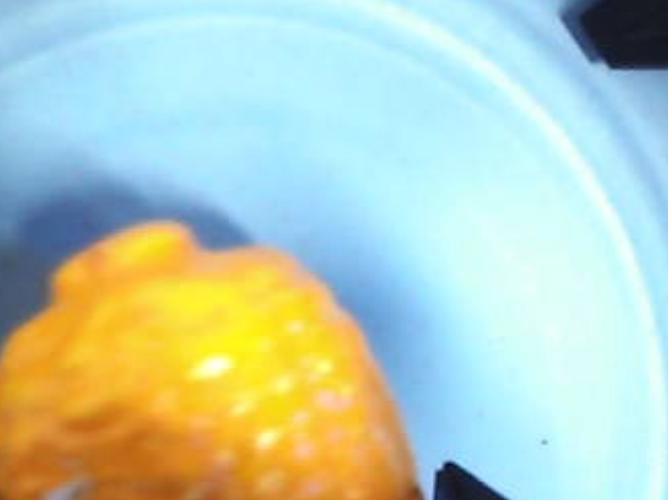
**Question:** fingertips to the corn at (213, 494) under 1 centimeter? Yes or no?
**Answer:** no

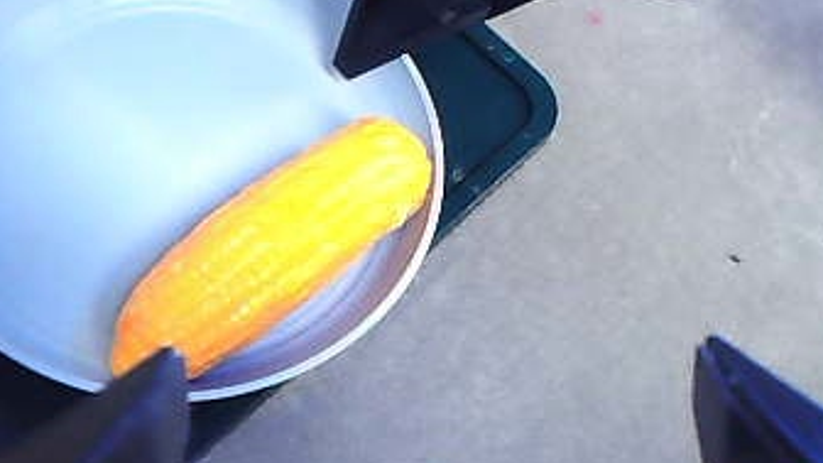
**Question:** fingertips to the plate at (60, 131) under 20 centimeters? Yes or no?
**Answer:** no

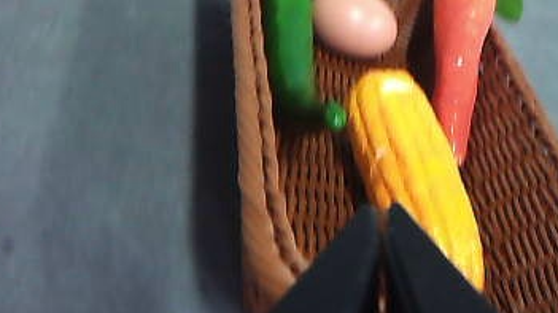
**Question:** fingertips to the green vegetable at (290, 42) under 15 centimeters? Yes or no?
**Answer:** no

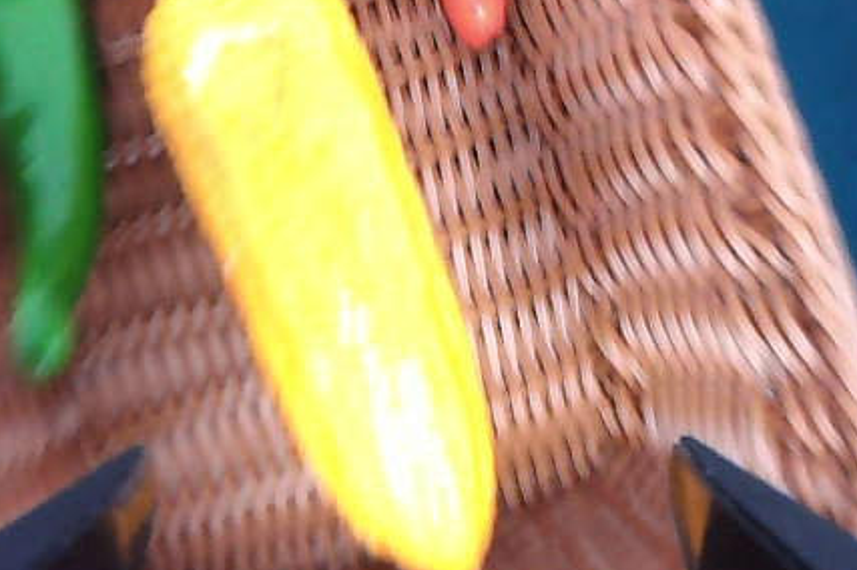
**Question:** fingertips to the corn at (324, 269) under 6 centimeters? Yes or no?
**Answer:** no

